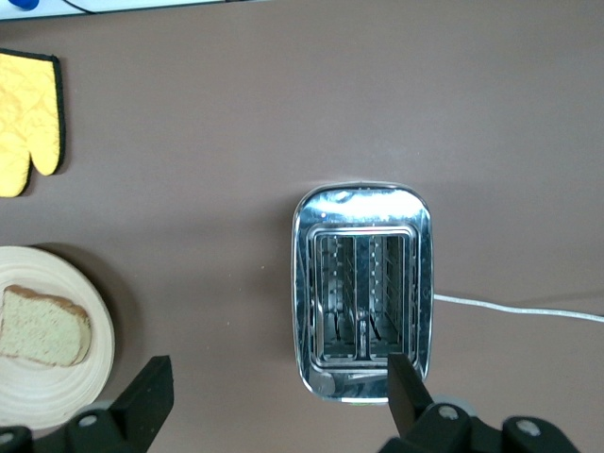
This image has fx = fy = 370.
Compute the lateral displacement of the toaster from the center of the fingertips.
3.1 in right
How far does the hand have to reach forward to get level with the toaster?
9.0 in
